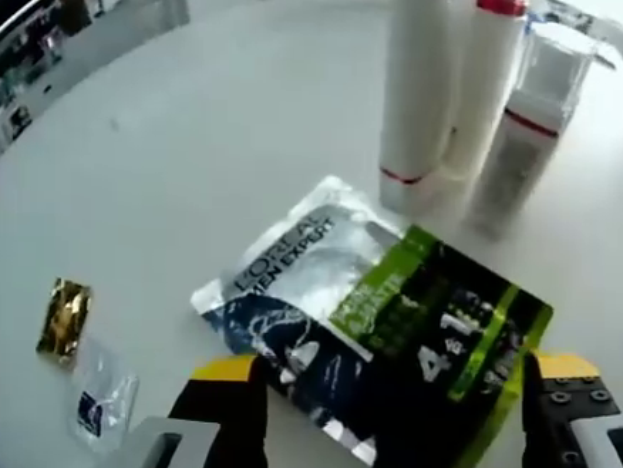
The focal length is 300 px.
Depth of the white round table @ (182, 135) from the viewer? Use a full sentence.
The z-distance from the camera to the white round table @ (182, 135) is 26.6 cm.

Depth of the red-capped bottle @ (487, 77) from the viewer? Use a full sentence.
The z-distance from the camera to the red-capped bottle @ (487, 77) is 12.1 cm.

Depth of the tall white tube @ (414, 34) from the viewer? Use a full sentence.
The z-distance from the camera to the tall white tube @ (414, 34) is 8.8 cm.

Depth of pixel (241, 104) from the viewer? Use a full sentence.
The z-distance from the camera to pixel (241, 104) is 28.7 cm.

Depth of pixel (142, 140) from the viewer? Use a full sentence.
The z-distance from the camera to pixel (142, 140) is 27.7 cm.

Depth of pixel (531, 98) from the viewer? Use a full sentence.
The z-distance from the camera to pixel (531, 98) is 8.8 cm.

